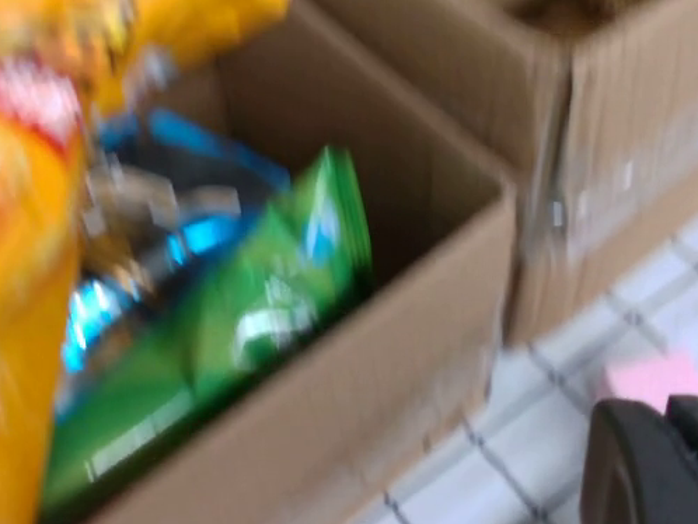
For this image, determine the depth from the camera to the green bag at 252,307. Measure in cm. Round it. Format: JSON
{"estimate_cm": 27}

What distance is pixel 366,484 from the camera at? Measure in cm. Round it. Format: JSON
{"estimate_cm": 35}

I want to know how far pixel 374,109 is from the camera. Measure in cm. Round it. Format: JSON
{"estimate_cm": 32}

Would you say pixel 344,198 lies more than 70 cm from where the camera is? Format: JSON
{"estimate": false}

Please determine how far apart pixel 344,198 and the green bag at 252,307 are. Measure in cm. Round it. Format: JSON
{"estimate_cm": 5}

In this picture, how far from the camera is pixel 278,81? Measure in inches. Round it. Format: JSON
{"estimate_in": 15}

